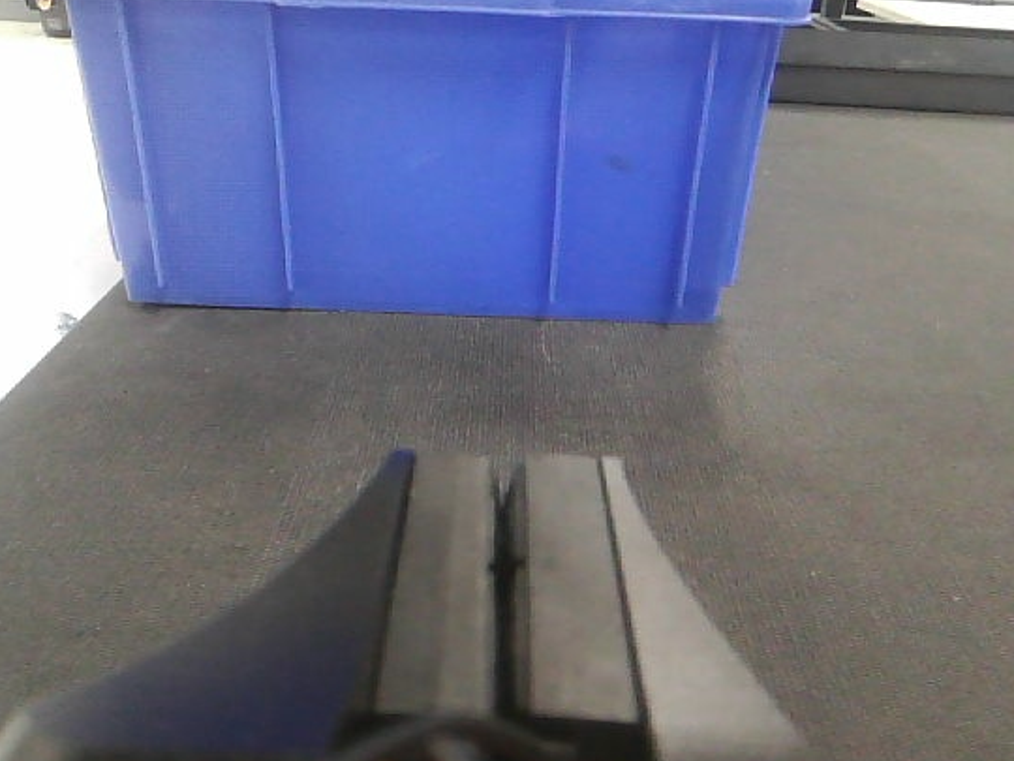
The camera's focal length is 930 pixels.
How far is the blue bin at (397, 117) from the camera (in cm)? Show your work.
Physical size ≈ 31.9 cm
Opposite edges: (89, 106), (759, 130)
Size in pixels = √((759 − 89)² + (130 − 106)²) = 670 px
Depth = focal length × physical size / size in pixels = 930 × 31.9 / 670 = 44.3 cm
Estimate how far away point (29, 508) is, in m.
0.33
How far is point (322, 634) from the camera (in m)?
0.08
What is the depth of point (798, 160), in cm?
80.8
